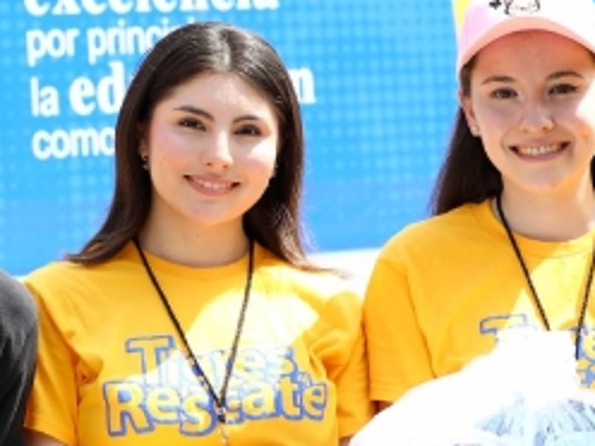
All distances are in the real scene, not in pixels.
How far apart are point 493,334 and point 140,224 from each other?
67cm

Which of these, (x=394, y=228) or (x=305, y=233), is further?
(x=394, y=228)

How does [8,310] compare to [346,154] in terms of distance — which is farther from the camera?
[346,154]

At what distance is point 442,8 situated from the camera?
7355 millimetres

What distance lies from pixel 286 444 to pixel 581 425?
1.81 ft

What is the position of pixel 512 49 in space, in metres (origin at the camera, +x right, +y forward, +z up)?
(0.37, 2.96, 0.30)

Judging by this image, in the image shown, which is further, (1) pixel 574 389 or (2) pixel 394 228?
(2) pixel 394 228

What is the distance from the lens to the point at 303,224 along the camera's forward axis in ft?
10.5

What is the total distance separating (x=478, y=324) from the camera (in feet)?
9.52

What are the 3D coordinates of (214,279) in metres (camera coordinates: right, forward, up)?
(-0.14, 3.00, -0.10)

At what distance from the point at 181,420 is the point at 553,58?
0.88 metres

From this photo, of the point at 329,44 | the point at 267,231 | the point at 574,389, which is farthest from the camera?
the point at 329,44

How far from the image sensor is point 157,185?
3.02 meters

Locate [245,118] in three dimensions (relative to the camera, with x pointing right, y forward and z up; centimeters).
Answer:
(-9, 300, 18)

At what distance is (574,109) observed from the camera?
2.94m

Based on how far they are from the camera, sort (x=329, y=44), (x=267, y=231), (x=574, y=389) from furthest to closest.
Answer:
(x=329, y=44) → (x=267, y=231) → (x=574, y=389)

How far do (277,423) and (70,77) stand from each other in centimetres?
404

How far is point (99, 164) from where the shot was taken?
6812mm

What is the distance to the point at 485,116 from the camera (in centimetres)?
297

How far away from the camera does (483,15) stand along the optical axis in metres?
2.97

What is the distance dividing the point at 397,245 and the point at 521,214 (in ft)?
0.75

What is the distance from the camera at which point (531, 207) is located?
3.02 metres

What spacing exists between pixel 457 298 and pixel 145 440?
0.58 metres
